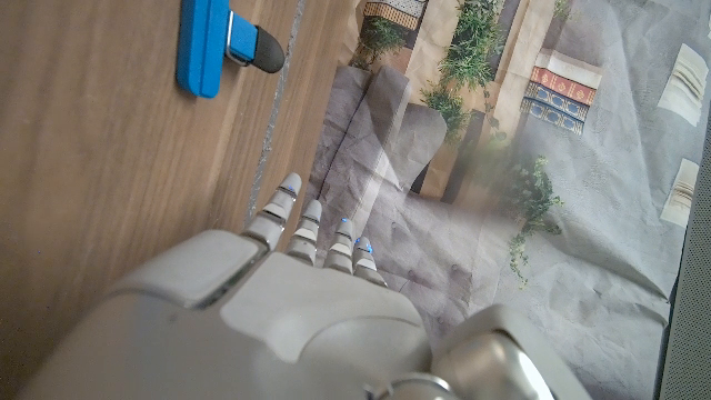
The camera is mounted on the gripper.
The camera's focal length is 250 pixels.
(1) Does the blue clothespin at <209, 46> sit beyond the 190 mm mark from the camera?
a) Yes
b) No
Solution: b
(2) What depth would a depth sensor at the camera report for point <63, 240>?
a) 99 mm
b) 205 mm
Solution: a
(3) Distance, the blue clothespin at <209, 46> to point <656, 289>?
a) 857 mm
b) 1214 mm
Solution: a
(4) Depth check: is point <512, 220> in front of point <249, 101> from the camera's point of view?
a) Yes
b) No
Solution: b
